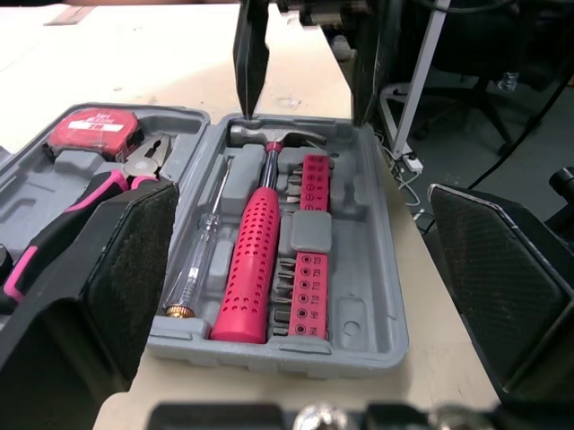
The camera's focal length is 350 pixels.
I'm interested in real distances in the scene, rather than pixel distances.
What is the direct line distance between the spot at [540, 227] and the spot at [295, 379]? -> 124 mm
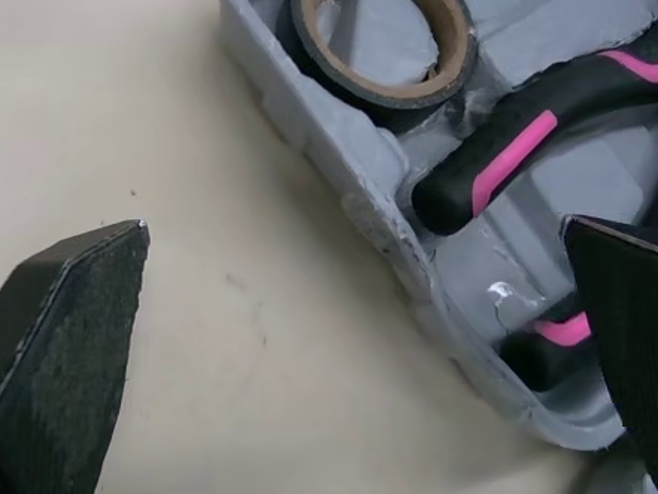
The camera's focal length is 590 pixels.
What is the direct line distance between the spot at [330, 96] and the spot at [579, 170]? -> 65 mm
